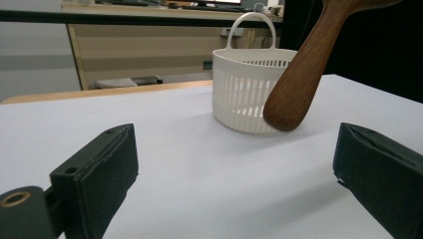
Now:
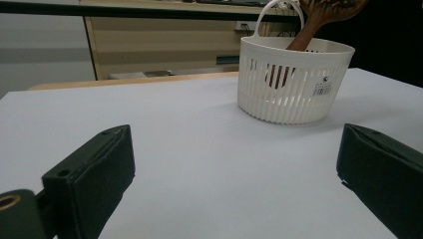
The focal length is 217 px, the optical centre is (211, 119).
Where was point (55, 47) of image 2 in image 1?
[37, 54]
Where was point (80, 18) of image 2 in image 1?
[63, 25]
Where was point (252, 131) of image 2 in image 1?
[226, 142]
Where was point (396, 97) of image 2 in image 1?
[367, 103]
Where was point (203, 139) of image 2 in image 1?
[176, 152]
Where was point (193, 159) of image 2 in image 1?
[164, 173]
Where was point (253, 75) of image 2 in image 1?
[226, 87]
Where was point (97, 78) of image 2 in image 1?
[82, 86]
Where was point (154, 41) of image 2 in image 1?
[139, 47]
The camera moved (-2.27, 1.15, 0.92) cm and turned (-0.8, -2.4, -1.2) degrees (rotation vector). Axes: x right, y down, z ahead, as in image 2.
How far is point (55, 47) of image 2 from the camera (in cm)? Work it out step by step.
Same point in image 1: (37, 54)
Lens distortion: small
Corrected for the turn = (37, 54) rotated by (0.8, 2.4, 1.2) degrees = (52, 49)
Disparity in x = 52 - 55 = -3 px, too small to triangulate
Estimated depth ≈ 114.2 cm
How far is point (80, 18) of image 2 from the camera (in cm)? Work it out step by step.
Same point in image 1: (63, 25)
Lens distortion: small
Corrected for the turn = (63, 25) rotated by (0.8, 2.4, 1.2) degrees = (77, 21)
Disparity in x = 77 - 80 = -3 px, too small to triangulate
Estimated depth ≈ 113.5 cm
